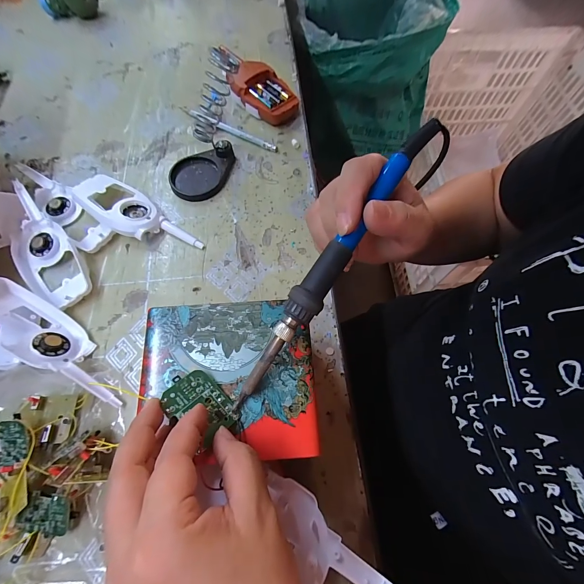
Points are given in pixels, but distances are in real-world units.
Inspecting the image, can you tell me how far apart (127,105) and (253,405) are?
0.497m

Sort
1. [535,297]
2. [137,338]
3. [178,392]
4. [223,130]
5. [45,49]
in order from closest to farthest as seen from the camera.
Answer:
[178,392] → [535,297] → [137,338] → [223,130] → [45,49]

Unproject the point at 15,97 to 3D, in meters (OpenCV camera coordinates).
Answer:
(-0.418, -0.288, 0.468)

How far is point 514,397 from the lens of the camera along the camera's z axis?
202mm

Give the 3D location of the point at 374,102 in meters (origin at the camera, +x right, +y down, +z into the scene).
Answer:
(0.185, -0.420, 0.701)

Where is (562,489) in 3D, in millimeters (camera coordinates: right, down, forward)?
(159, 117, 164)

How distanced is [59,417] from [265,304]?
22.1 centimetres

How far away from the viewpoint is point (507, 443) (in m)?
0.200

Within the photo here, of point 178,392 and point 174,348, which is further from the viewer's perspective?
point 174,348

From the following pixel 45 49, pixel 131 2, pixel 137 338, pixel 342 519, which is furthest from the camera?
pixel 131 2

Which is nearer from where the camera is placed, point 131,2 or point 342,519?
point 342,519

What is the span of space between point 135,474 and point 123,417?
0.164 metres

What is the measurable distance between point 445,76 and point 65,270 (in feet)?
4.345

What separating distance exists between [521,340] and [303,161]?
0.326 meters

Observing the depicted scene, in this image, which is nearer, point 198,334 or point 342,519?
point 198,334

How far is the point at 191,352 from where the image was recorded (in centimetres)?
20.0

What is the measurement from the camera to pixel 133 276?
0.332m

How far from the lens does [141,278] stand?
1.085 feet

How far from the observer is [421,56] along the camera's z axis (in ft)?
2.129

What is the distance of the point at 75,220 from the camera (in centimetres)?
36.2

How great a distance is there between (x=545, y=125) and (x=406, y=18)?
0.790 m

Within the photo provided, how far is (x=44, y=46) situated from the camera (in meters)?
0.530

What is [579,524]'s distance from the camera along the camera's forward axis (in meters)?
0.154
